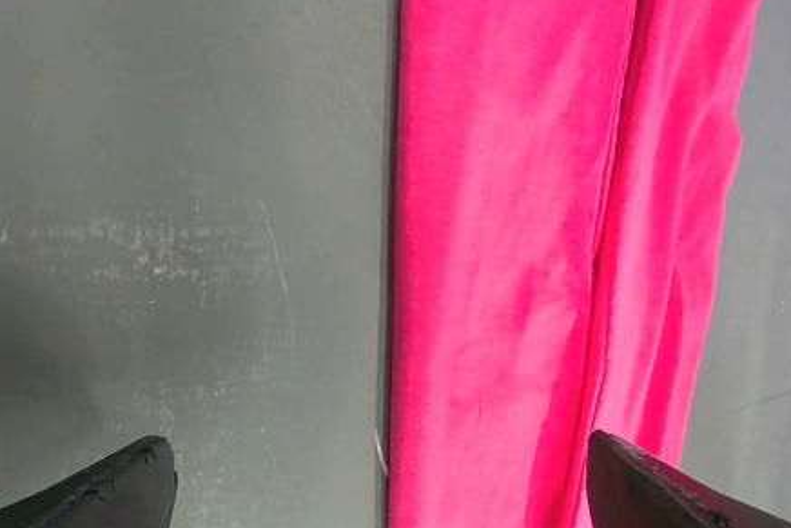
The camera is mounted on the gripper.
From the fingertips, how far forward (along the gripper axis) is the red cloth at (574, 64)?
~14.7 centimeters
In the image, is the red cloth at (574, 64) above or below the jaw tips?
above
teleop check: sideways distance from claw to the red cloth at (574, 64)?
6.5 centimeters right
